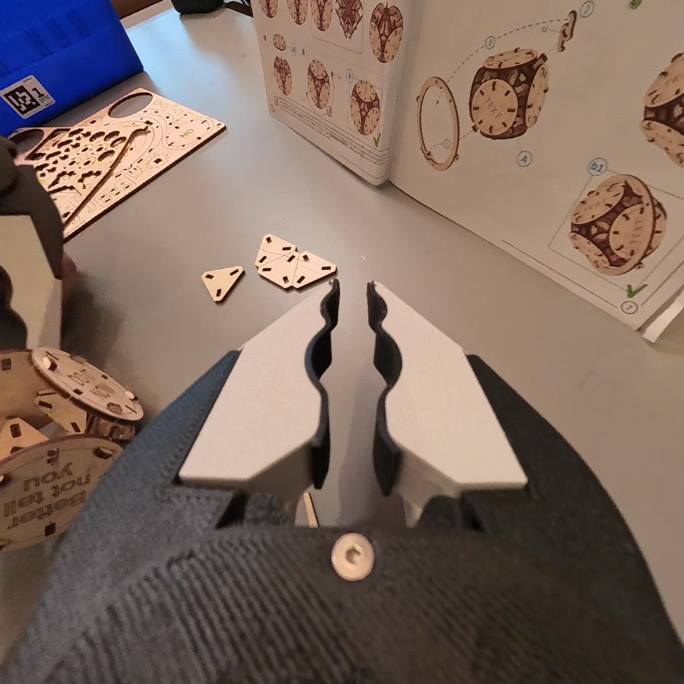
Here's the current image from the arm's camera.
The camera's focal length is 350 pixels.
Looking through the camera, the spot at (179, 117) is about 34.9 cm away.
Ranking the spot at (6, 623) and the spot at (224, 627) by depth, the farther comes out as the spot at (6, 623).
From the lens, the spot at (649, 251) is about 14.7 cm away.
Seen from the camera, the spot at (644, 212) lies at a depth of 14.2 cm.
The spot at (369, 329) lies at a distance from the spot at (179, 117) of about 32.8 cm.
